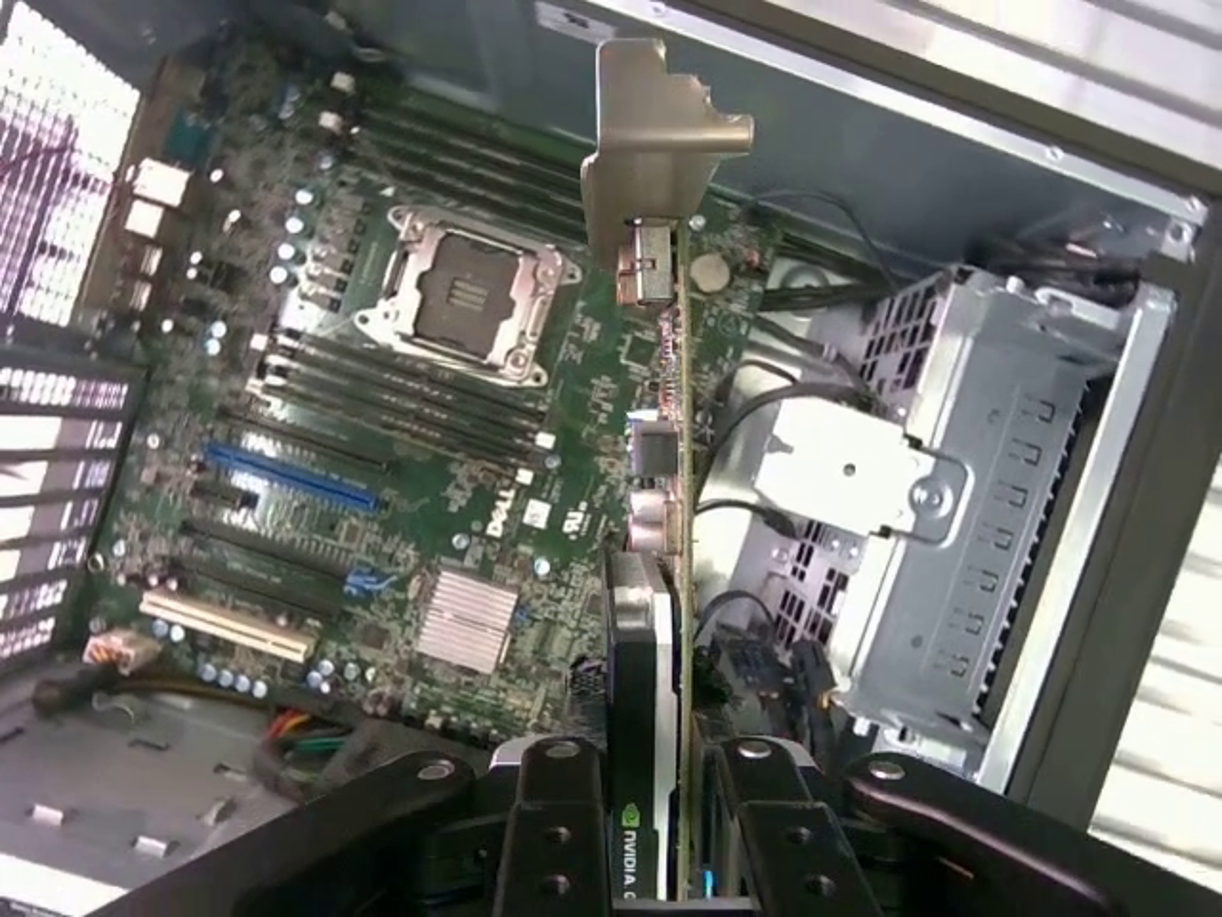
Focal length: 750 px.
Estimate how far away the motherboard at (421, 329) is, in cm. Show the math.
Real size ≈ 30.8 cm
Edges: (291, 682), (500, 120)
Apparent size = √((500 - 291)² + (682 - 120)²) = 600 px
Depth = focal length × real size / apparent size = 750 × 30.8 / 600 = 38.5 cm
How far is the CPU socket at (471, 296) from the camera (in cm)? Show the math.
Real size ≈ 8.3 cm
Edges: (388, 270), (545, 320)
Apparent size = √((545 - 388)² + (320 - 270)²) = 165 px
Depth = focal length × real size / apparent size = 750 × 8.3 / 165 = 37.7 cm
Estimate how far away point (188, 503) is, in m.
0.39
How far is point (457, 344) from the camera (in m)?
0.38
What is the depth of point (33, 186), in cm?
30.0
